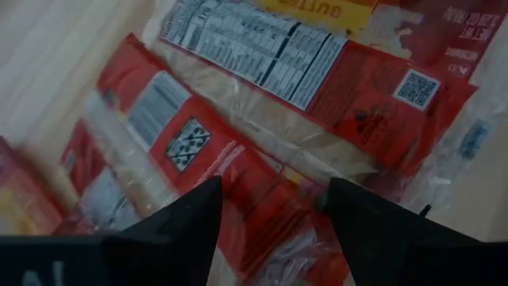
> How far away from the fingertips is the packet at (30, 211)? No need to be exact.
18 centimetres
